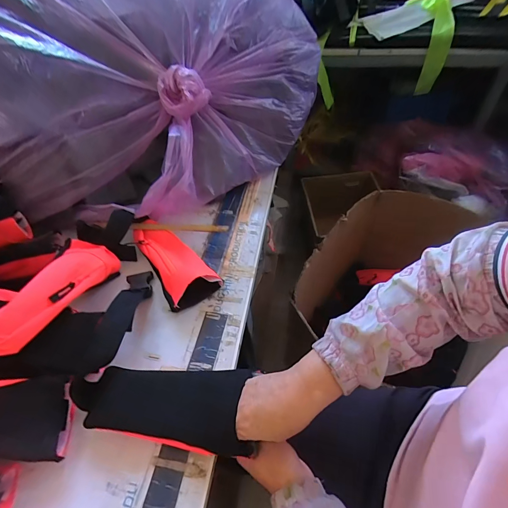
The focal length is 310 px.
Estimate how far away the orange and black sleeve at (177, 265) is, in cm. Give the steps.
Endpoints: (149, 219), (196, 304)
Real size: about 18.3 cm
Size in pixels = sqrt((196 - 149)^2 + (304 - 219)^2) = 97 px
Depth = focal length * real size / size in pixels = 310 * 18.3 / 97 = 58.5 cm
